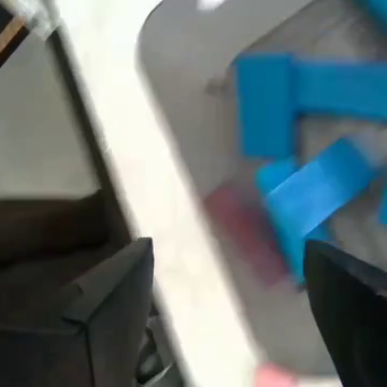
### From fingertips to the tilted blue block located at x=318, y=191, what's the distance (cm)?
~10.1 cm.

